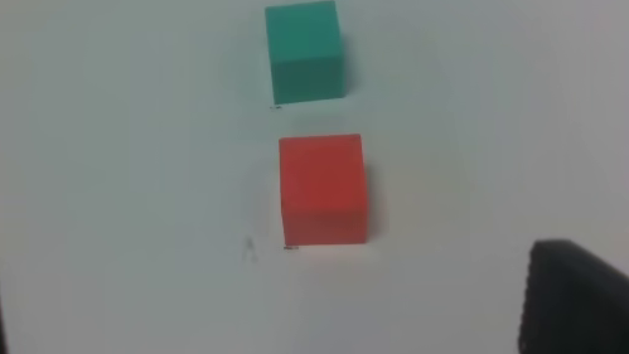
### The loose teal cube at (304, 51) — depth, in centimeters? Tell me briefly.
Measured from the camera, the loose teal cube at (304, 51) is 39.4 centimeters away.

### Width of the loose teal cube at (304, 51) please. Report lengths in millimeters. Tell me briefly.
Edge to edge, the loose teal cube at (304, 51) spans 39 millimeters.

